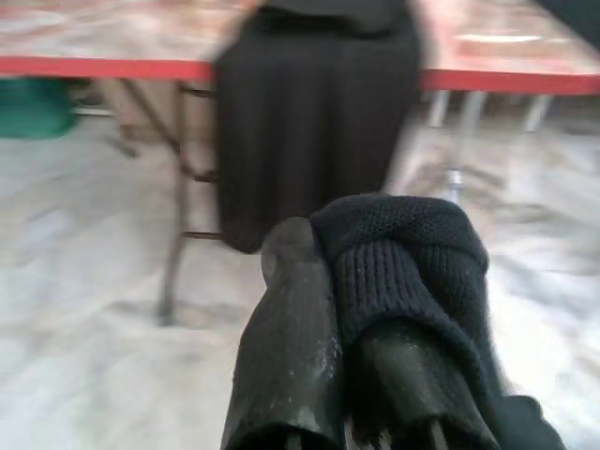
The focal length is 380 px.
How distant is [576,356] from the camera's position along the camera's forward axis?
868mm

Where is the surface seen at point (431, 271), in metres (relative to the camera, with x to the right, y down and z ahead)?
(0.026, 0.009, 0.075)

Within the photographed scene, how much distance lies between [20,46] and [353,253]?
14.14 inches

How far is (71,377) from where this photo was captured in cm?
84.1

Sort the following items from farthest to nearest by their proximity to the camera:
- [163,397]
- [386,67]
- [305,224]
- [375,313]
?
[163,397], [386,67], [305,224], [375,313]

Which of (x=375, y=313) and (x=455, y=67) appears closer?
(x=375, y=313)

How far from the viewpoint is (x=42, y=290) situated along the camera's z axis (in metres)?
1.002

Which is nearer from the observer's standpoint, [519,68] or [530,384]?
[519,68]

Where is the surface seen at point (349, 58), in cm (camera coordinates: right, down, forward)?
(3.6, -12.3, 27.3)

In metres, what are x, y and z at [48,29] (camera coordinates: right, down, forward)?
(-0.216, -0.171, 0.323)

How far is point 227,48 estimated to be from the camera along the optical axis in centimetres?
28.5

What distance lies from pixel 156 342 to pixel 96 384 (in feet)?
0.480

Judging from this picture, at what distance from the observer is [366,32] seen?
10.78 inches

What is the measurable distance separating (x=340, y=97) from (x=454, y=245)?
0.752 feet

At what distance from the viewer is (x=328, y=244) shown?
0.080m

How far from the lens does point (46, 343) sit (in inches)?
35.15

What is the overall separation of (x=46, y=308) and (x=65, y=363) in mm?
178

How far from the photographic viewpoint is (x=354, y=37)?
0.896 feet

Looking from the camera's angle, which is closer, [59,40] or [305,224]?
[305,224]

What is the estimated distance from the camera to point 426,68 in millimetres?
279

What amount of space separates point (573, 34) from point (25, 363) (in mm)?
1123

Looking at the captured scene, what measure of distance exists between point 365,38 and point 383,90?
0.039 m

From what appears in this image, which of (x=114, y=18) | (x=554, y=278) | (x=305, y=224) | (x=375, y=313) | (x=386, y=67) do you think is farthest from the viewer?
(x=554, y=278)
